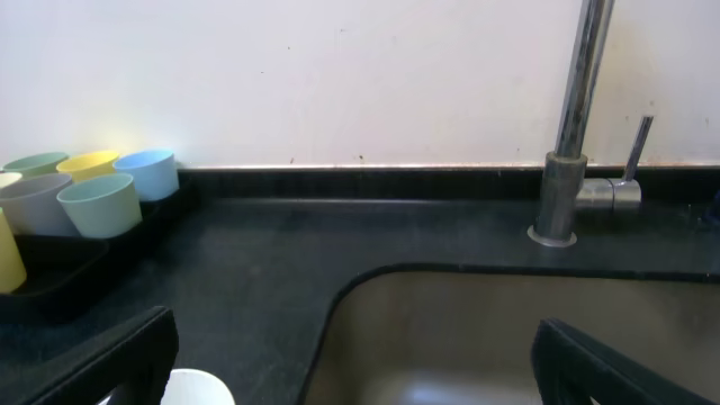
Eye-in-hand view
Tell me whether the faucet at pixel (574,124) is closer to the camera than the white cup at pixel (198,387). no
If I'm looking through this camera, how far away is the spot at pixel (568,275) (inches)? Looks like 14 in.
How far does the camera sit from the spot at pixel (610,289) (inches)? I'd estimate 13 in.
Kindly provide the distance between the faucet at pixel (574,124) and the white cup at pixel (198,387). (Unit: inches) Just about 14 in.
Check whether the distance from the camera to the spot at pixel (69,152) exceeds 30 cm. yes
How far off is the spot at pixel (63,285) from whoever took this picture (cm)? About 33 cm.
